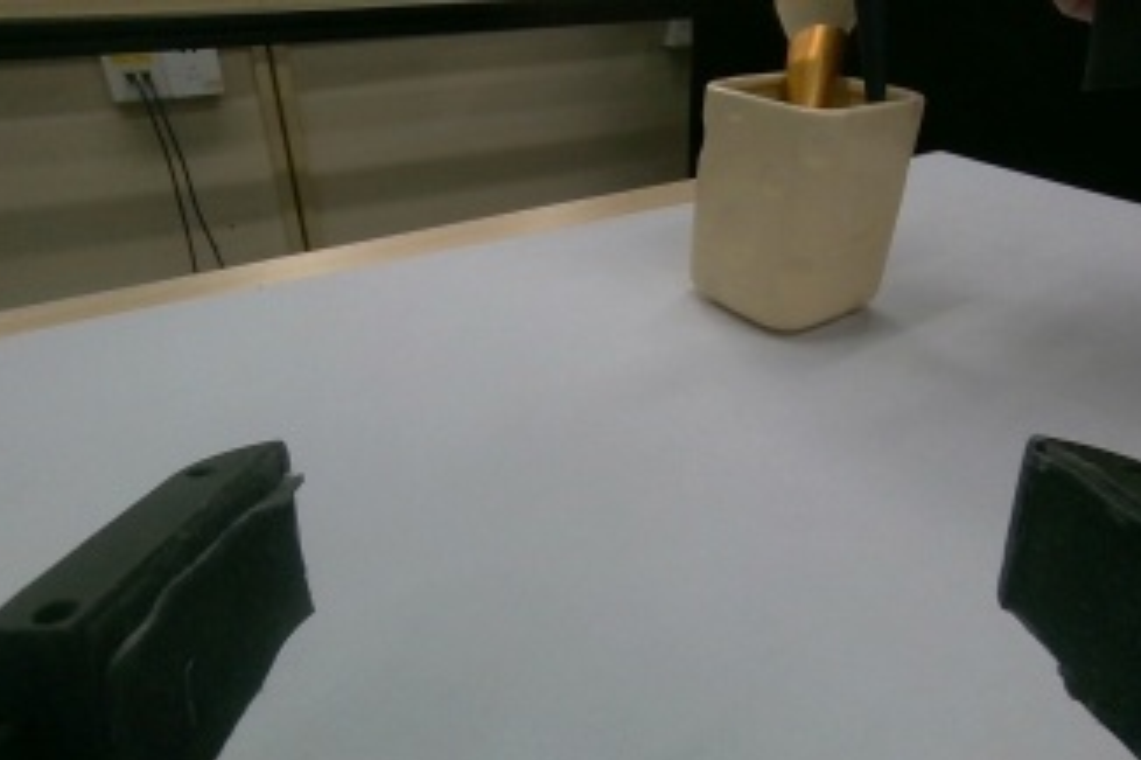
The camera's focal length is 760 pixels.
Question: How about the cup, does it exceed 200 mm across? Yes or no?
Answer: no

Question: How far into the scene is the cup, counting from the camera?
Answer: approx. 331 mm

